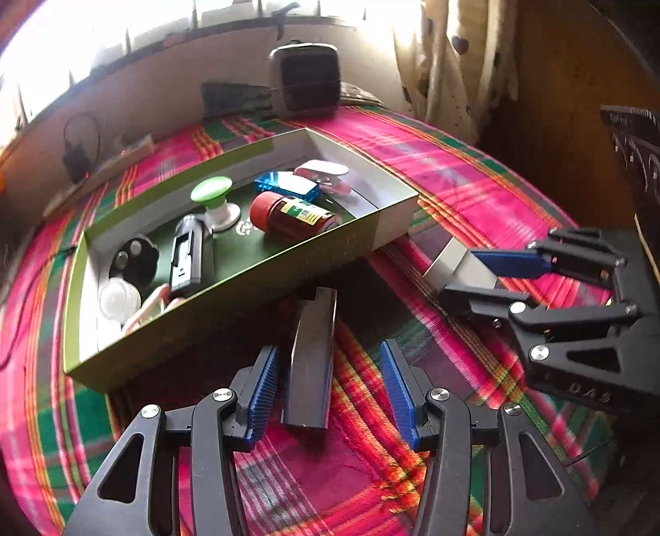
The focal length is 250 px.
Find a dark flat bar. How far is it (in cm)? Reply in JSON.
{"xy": [310, 359], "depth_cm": 11.5}
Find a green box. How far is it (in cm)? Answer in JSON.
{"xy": [231, 297], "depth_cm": 11.5}
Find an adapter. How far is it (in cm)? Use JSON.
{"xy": [448, 262], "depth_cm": 13.0}
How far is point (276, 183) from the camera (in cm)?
19.0
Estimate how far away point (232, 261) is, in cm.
16.1
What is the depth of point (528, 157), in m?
0.62
